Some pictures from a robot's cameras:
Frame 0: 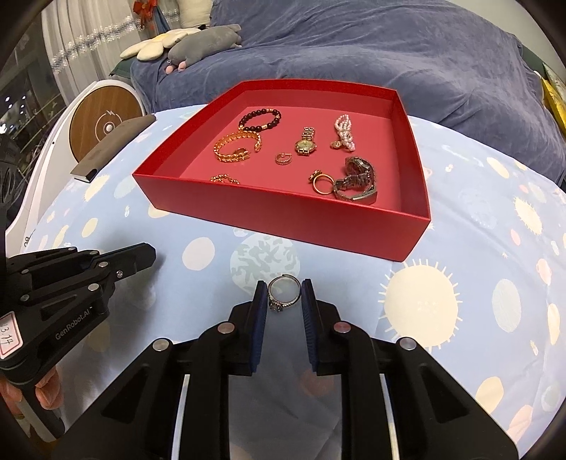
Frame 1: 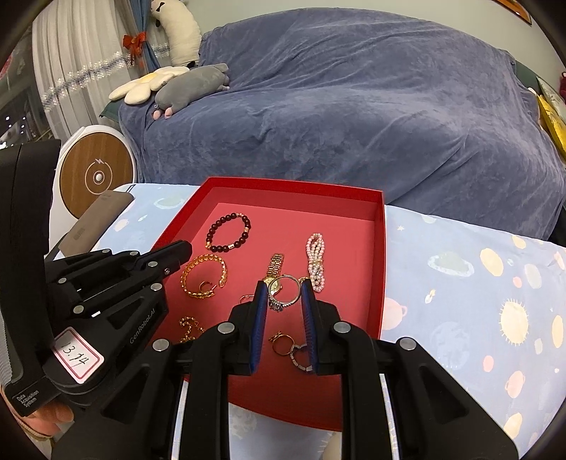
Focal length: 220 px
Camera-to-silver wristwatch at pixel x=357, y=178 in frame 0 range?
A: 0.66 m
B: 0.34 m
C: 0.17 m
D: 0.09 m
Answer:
C: 0.17 m
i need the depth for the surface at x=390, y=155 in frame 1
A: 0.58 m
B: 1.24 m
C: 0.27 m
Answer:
A: 0.58 m
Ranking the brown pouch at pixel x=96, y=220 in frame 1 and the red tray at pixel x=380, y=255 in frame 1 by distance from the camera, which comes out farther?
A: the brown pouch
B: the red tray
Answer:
A: the brown pouch
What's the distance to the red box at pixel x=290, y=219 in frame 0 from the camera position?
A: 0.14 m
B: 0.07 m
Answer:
A: 0.14 m
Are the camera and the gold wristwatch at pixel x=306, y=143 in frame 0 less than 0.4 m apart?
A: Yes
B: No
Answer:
A: Yes
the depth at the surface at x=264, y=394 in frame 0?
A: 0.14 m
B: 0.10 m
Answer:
B: 0.10 m
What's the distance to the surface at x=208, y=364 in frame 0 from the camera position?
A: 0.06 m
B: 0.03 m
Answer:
A: 0.06 m
